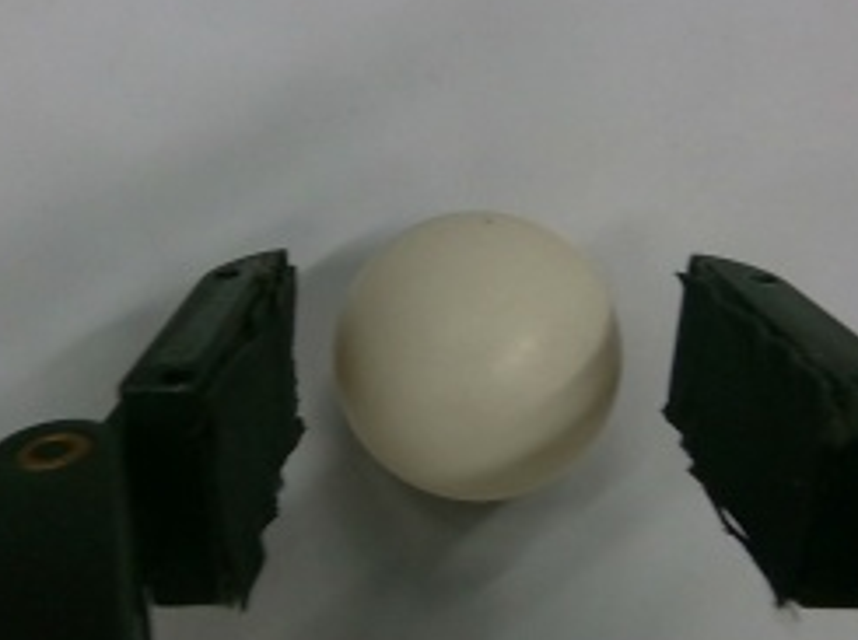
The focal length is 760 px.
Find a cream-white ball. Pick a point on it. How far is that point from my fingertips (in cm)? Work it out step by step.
Where the fingertips would meet: pixel (481, 337), depth ≈ 11.4 cm
Cream-white ball: pixel (481, 354), depth ≈ 9.4 cm
Ahead = object depth - fingertip depth = 9.4 - 11.4 = -2.0 cm
Right of the fingertips ≈ -0.2 cm
Down from the fingertips ≈ 0.1 cm
Distance = √(ahead² + right² + down²) = √((-2.0)² + (-0.2)² + 0.1²) = 2.0 cm
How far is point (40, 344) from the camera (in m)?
0.12
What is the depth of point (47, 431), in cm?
6.8
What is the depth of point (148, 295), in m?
0.13
